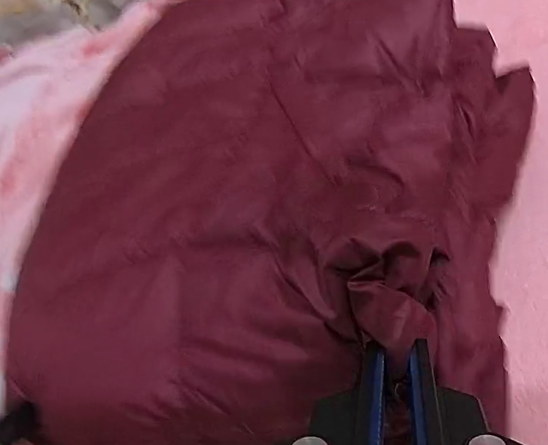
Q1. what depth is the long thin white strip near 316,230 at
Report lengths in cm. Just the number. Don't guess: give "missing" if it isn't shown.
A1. missing

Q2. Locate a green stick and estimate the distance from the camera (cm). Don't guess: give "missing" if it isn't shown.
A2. missing

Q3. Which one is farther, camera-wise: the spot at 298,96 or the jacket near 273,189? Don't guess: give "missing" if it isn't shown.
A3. spot at 298,96

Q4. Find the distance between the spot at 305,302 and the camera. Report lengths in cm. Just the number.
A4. 13

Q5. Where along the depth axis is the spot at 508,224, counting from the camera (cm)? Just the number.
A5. 20

